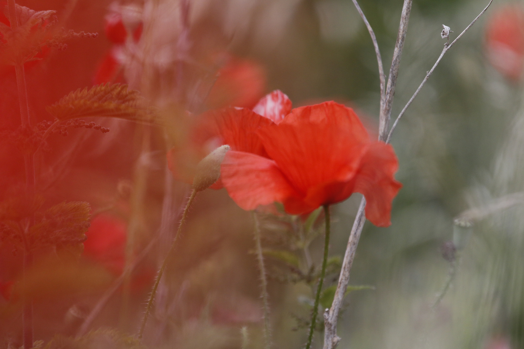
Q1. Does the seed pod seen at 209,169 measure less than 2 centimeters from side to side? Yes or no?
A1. Yes.

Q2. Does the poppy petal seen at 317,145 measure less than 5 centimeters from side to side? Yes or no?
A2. Yes.

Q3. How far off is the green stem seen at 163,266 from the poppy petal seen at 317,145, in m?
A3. Around 0.07 meters.

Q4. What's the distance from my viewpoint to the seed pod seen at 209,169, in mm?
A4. Around 233 millimeters.

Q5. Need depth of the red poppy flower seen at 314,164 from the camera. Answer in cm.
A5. Around 24 centimeters.

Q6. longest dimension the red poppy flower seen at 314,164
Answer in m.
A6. Around 0.07 meters.

